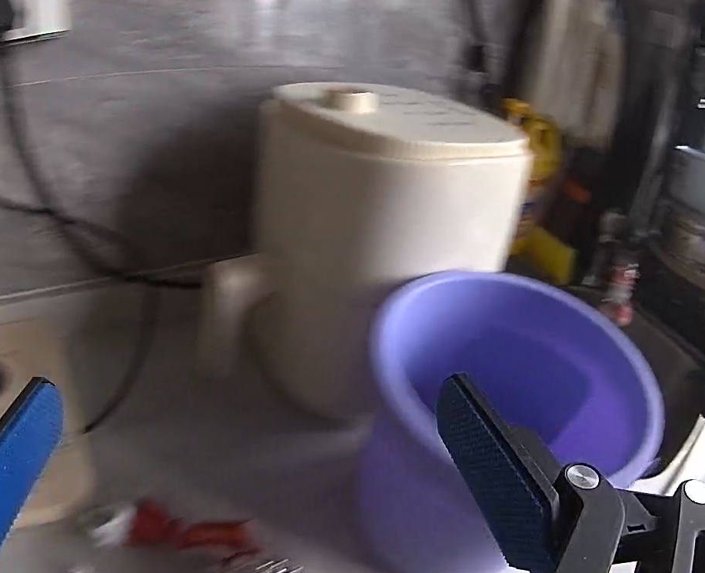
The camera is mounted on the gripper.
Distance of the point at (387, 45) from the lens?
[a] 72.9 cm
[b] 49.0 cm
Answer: [b] 49.0 cm
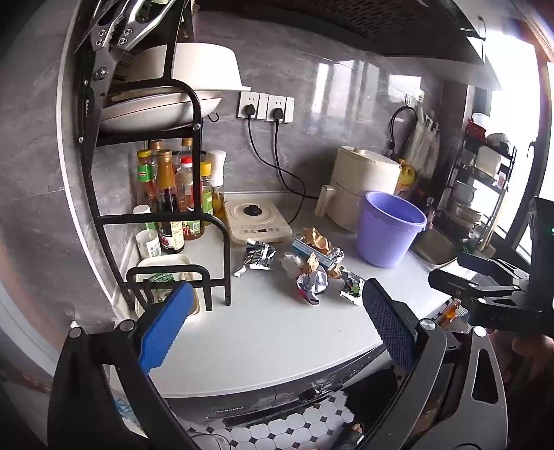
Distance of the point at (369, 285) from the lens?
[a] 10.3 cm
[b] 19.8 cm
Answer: [a] 10.3 cm
